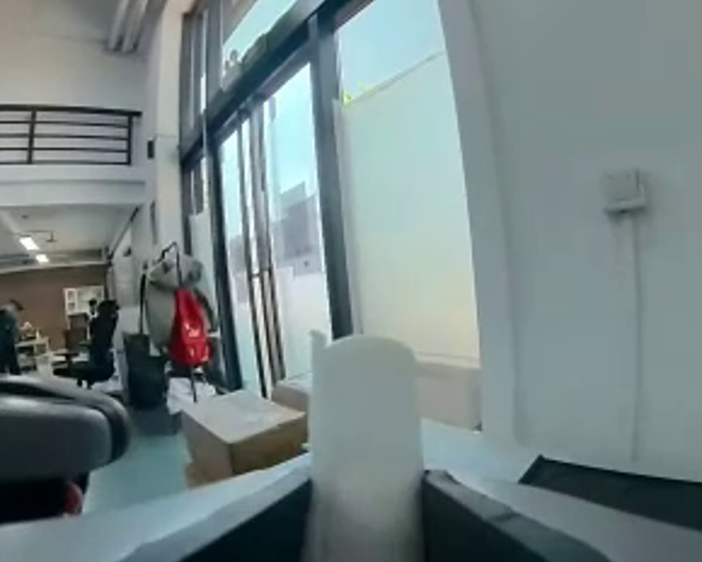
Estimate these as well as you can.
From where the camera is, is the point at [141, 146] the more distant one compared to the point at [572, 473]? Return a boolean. true
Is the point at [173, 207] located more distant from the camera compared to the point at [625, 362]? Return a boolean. true
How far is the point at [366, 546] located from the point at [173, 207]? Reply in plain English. The point at [366, 546] and the point at [173, 207] sit about 4161 mm from each other.
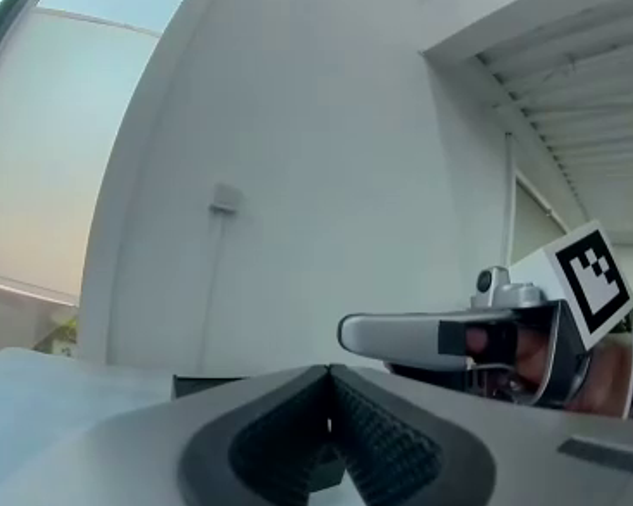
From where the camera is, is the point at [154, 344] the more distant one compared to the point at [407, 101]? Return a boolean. false
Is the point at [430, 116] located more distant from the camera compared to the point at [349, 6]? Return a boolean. true
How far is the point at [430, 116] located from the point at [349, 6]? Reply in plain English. The point at [430, 116] and the point at [349, 6] sit about 727 mm from each other.
